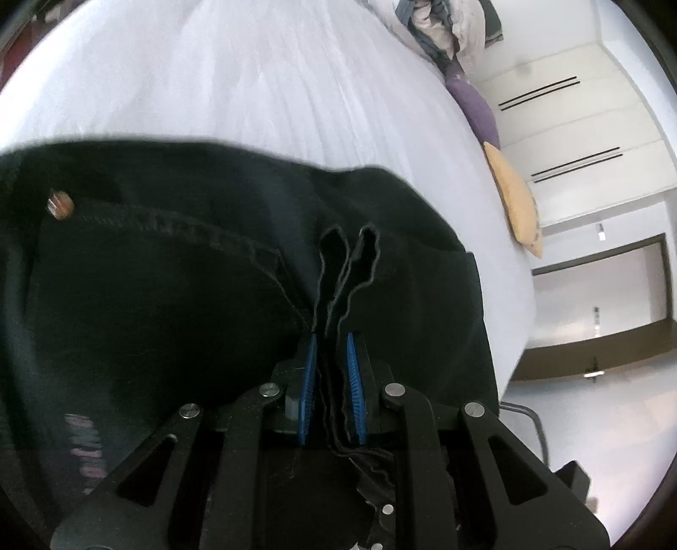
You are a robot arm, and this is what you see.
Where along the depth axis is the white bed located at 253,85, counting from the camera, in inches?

7.5 in

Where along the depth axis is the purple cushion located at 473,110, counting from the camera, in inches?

31.9 in

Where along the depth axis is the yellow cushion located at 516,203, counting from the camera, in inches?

31.5 in

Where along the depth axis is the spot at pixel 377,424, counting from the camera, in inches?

2.7 in

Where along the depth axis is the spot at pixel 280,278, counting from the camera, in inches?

5.6 in

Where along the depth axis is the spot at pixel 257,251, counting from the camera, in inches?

5.5 in

